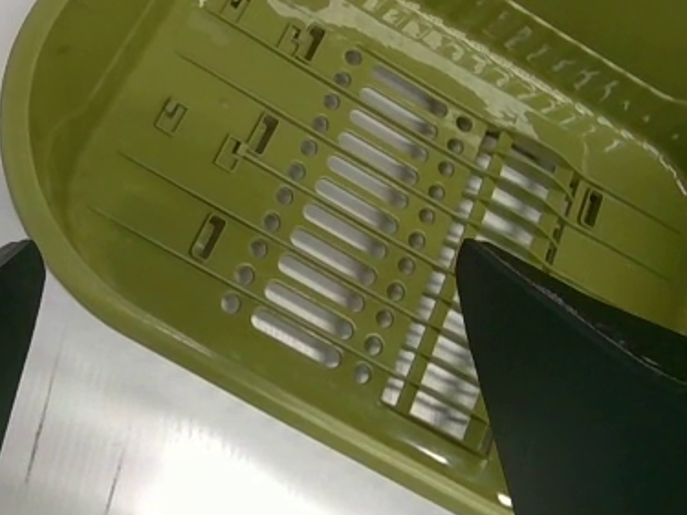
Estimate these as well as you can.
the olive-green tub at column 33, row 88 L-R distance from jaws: Left: 67 millimeters.
